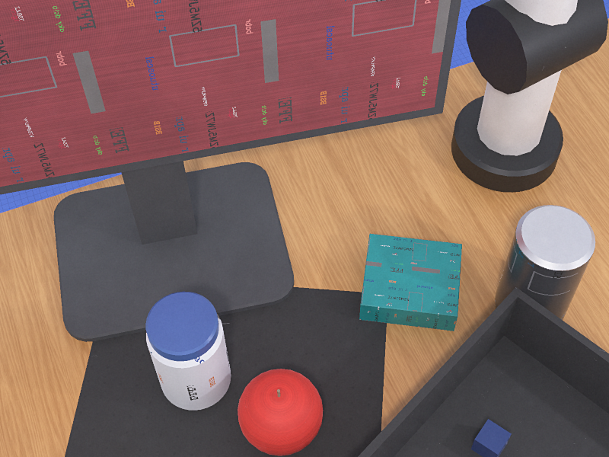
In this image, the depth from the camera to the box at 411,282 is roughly 86.7 cm.
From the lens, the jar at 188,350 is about 74.0 cm away.
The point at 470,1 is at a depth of 221.1 cm.
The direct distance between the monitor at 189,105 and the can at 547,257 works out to 31.8 cm.
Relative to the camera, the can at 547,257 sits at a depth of 77.2 cm.
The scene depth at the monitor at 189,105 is 75.6 cm.
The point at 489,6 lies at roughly 80.8 cm from the camera.
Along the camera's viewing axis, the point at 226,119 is 77.9 cm out.
